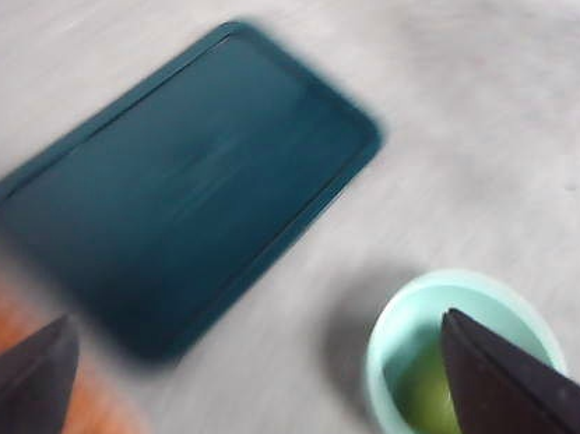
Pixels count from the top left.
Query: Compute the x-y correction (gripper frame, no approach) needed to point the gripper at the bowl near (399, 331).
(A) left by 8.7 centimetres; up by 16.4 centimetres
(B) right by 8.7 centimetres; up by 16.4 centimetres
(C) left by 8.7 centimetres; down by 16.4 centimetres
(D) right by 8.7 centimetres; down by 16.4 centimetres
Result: D
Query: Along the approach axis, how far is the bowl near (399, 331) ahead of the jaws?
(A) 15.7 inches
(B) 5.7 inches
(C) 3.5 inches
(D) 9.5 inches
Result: D
